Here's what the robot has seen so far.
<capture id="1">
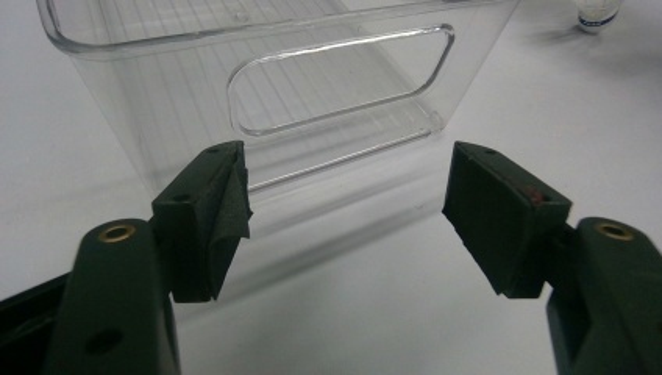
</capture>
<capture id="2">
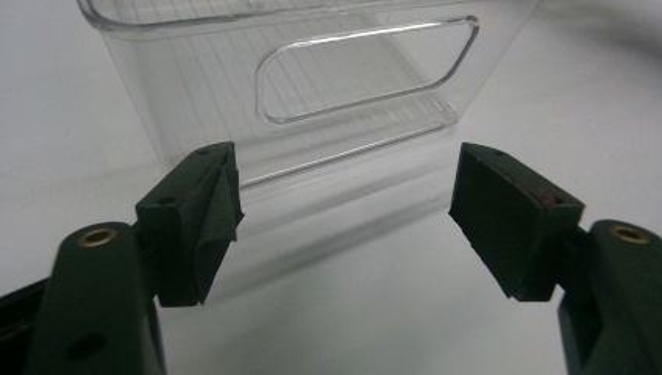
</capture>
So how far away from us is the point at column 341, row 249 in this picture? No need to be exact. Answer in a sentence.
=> Relative to the camera, the point at column 341, row 249 sits at a depth of 14 cm.
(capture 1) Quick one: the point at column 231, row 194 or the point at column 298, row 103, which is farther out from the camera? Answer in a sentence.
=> Comparing the point at column 231, row 194 and the point at column 298, row 103, the more distant object is the point at column 298, row 103.
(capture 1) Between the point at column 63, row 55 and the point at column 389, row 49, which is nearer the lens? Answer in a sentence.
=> Of the point at column 389, row 49 and the point at column 63, row 55, the one in front from the camera's view is the point at column 63, row 55.
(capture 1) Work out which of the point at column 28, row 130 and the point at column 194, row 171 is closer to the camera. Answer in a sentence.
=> Measured from the camera, the closer of the point at column 28, row 130 and the point at column 194, row 171 is the point at column 194, row 171.
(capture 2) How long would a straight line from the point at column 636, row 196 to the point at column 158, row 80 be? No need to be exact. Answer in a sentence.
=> The estimated distance from the point at column 158, row 80 to the point at column 636, row 196 is 24 cm.
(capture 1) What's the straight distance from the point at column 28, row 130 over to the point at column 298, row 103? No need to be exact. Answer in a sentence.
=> The point at column 28, row 130 and the point at column 298, row 103 sit about 13 cm from each other.
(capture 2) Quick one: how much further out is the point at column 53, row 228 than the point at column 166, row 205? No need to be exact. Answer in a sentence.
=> The additional distance from the camera to the point at column 53, row 228, beyond the point at column 166, row 205, is 6 cm.
